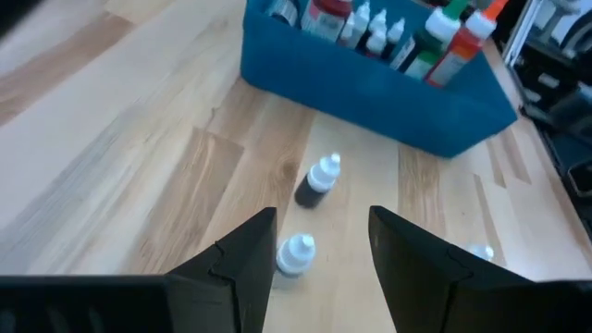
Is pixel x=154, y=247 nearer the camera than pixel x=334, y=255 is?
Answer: yes
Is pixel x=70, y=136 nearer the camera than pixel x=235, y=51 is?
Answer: yes
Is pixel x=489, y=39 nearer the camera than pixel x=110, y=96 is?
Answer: no
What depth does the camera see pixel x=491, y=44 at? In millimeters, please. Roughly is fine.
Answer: Looks like 625 mm.
